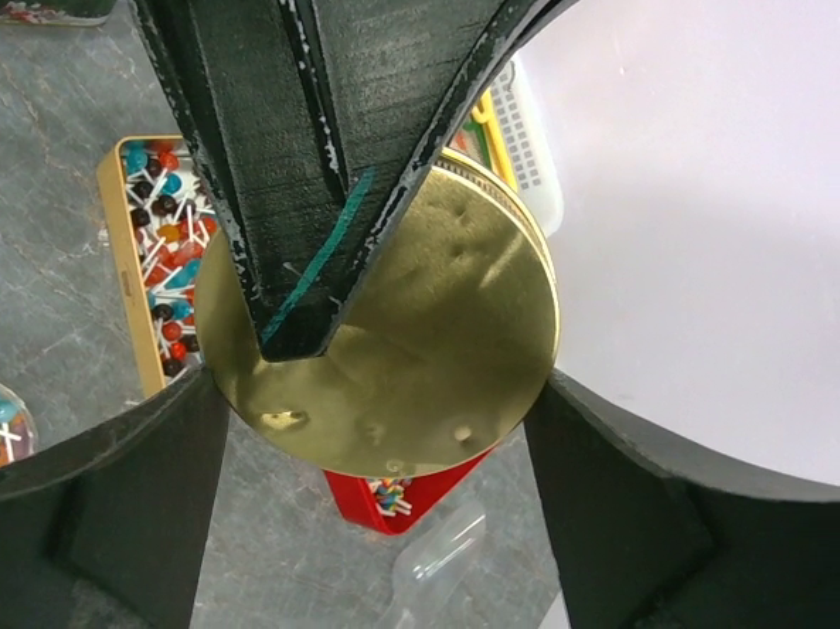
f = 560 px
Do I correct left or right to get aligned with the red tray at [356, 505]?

left

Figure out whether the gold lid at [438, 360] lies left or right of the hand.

right

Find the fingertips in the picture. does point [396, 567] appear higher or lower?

lower

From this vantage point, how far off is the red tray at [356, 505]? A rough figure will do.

469 millimetres

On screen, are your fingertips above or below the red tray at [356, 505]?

above

